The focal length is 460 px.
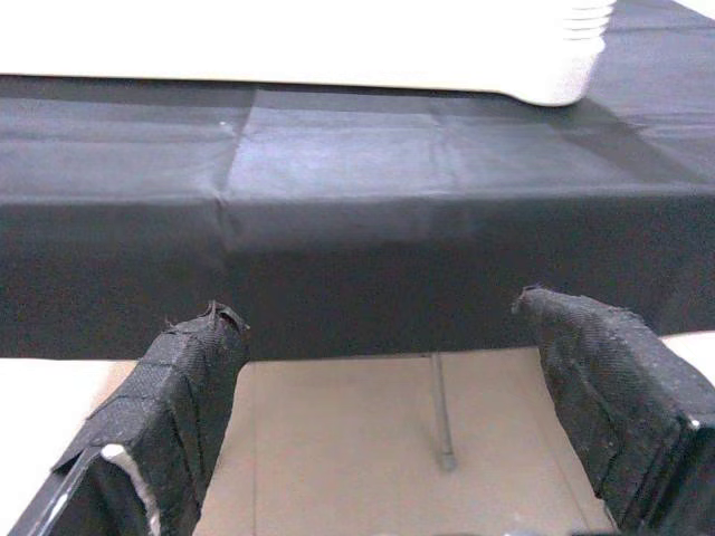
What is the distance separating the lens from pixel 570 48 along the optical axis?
29.8cm

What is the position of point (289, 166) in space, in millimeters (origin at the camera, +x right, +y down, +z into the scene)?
(-40, -58, 260)

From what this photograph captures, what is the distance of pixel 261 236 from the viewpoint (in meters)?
0.24

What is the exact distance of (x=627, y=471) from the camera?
0.07m

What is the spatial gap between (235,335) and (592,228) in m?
0.21

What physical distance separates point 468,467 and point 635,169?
69.1 cm

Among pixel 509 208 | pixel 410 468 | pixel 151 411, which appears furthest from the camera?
pixel 410 468

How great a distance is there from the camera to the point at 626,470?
0.07 metres

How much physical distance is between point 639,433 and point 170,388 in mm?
71

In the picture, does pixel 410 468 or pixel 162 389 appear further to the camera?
pixel 410 468

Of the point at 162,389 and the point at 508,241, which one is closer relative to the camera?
the point at 162,389

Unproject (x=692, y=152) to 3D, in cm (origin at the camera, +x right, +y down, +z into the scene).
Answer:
(20.3, -7.1, 27.9)

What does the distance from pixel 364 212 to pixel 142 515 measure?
7.46 inches

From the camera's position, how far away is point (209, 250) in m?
0.25

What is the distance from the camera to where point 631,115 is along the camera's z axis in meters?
0.32

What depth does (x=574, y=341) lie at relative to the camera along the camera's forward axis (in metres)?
0.08

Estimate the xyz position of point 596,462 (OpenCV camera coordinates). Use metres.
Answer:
(0.041, 0.034, 0.078)

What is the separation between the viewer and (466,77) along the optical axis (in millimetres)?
324

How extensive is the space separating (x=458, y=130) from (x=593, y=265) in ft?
0.39

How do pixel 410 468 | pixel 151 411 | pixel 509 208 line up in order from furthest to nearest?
pixel 410 468 → pixel 509 208 → pixel 151 411

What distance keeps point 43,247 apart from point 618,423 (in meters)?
0.28

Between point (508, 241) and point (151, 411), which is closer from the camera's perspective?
point (151, 411)

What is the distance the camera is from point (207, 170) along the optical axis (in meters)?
0.26
